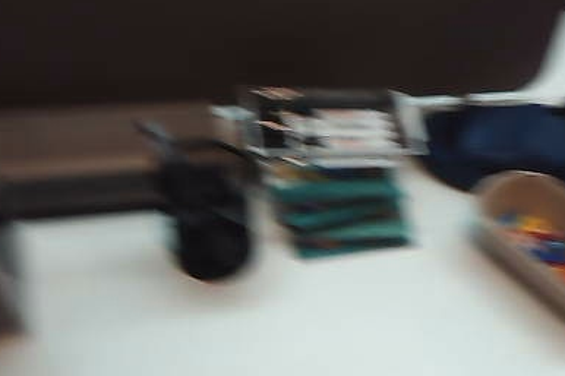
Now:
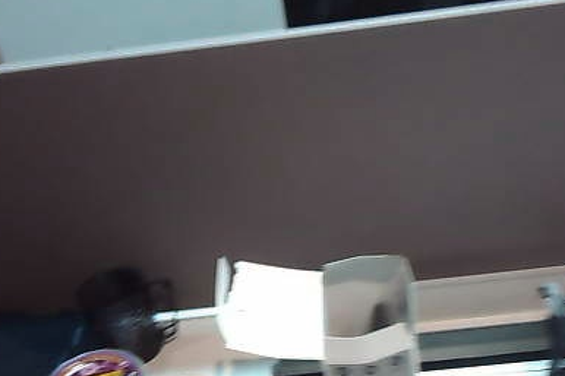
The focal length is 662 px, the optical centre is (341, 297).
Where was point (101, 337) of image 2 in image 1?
out of view
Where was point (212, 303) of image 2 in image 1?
out of view
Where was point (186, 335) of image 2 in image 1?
out of view
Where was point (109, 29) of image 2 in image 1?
out of view
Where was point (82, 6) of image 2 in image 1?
out of view
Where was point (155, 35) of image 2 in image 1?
out of view
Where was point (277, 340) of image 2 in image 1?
out of view
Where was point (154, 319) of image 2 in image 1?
out of view
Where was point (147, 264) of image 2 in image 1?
out of view
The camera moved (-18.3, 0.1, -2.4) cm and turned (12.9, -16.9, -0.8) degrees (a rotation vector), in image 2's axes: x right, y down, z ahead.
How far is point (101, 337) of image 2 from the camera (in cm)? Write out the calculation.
Match in image 1: out of view, so can't triangulate
Depth by eye ≈ 77.6 cm
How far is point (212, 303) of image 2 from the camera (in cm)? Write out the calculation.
Match in image 1: out of view, so can't triangulate
Depth by eye ≈ 84.1 cm
